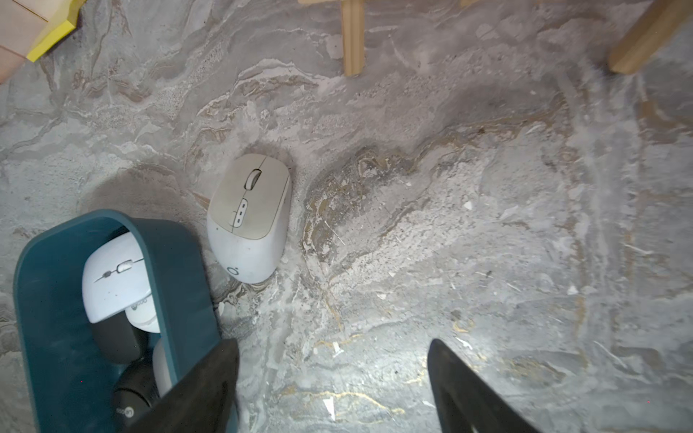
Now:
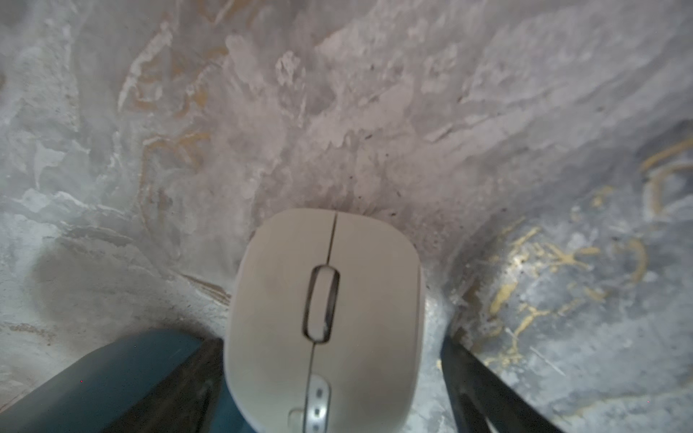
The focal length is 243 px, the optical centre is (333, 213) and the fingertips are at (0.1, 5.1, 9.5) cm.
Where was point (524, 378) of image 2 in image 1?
[331, 248]
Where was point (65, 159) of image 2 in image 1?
[159, 130]
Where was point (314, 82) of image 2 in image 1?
[271, 119]
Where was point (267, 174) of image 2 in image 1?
[248, 147]
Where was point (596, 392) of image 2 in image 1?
[355, 253]
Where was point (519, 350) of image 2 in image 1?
[330, 232]
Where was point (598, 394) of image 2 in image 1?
[356, 254]
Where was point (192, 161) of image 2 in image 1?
[219, 139]
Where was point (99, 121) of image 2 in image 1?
[185, 117]
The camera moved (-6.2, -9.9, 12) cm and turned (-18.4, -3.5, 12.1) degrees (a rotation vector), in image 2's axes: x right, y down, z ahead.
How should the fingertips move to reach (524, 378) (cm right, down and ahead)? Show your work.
In image 1: (331, 248)
Lens distortion: small
Corrected for the turn = (331, 248) rotated by (18.4, 3.5, -12.1) degrees = (345, 168)
Shift in y = 168 - 378 = -210 px
Pixels from centre = 168 - 213 = -45 px
Depth = (focal length * move down - pixels from centre * move ahead) / shift = (243 * (-9.9) - (-45) * 12) / (-210) = (-2405.7 - (-540)) / (-210) = -1865.7 / (-210) = 8.9 cm
Right of the camera ≈ 7.1 cm
Down from the camera ≈ 5.7 cm
From the fingertips = (right, down, depth) - fingertips = (7.1, 5.7, 8.9) - (0.1, 5.1, 9.5) = (7.0, 0.6, -0.6) cm
Between the fingers? no
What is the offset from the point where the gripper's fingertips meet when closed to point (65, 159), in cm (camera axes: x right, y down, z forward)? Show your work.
In image 1: (159, 130)
Lens distortion: small, but non-square pixels can throw off triangulation
Depth by eye ≈ 11.9 cm
Right of the camera ≈ -13.2 cm
Down from the camera ≈ -2.5 cm
From the fingertips = (right, down, depth) - fingertips = (-13.2, -2.5, 11.9) - (0.1, 5.1, 9.5) = (-13.3, -7.6, 2.4) cm
Between the fingers? no
